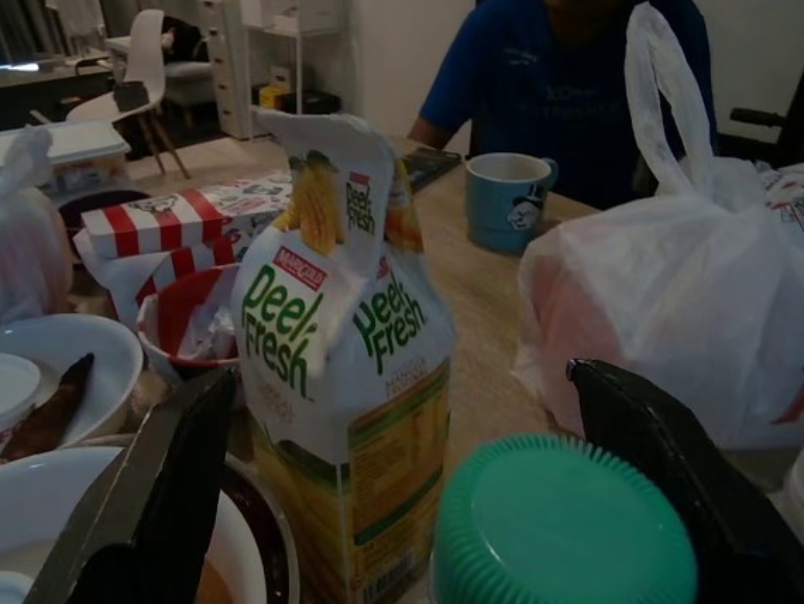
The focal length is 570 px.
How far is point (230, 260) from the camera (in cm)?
41.4
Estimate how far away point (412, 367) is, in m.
0.205
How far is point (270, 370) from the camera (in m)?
0.207
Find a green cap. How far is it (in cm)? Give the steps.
Pixel: (557, 538)
Edge pixels: (436, 532), (686, 532)
Size in pixels = 686 - 436 = 250 px
True size ≈ 3.0 cm
Depth = focal length * true size / size in pixels = 570 * 3.0 / 250 = 6.8 cm
